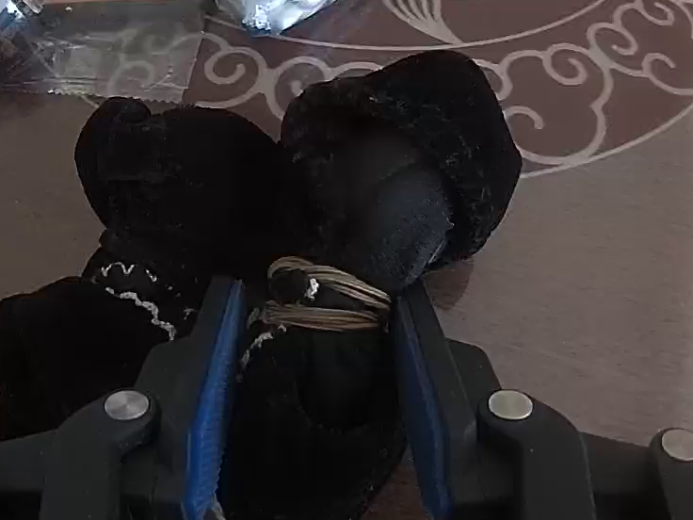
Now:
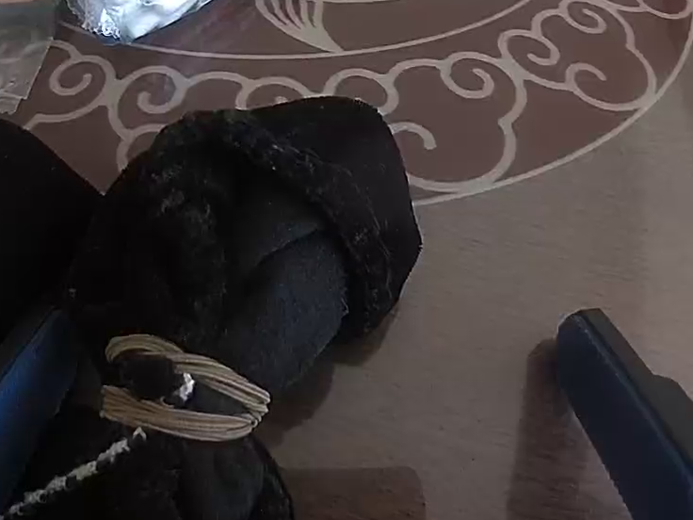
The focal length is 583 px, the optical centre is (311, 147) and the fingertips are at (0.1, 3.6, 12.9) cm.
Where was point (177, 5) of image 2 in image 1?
[317, 0]
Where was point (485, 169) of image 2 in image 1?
[582, 145]
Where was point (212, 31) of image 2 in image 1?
[343, 22]
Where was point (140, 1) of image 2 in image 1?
out of view
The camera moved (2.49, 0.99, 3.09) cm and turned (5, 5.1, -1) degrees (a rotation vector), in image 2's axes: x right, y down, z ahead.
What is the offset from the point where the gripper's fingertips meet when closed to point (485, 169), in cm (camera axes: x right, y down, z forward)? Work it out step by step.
Match in image 1: (582, 145)
Lens distortion: too large to triangulate
Estimated depth ≈ 14.2 cm
Right of the camera ≈ 4.4 cm
Down from the camera ≈ 0.5 cm
From the fingertips = (right, down, depth) - fingertips = (4.4, 0.5, 14.2) - (0.1, 3.6, 12.9) = (4.3, -3.1, 1.3) cm
Between the fingers? no
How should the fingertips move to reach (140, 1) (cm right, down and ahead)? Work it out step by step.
Match in image 1: out of view, so can't triangulate
Estimated depth ≈ 15.1 cm
Right of the camera ≈ -4.7 cm
Down from the camera ≈ -4.0 cm
From the fingertips = (right, down, depth) - fingertips = (-4.7, -4.0, 15.1) - (0.1, 3.6, 12.9) = (-4.8, -7.6, 2.2) cm
Between the fingers? no
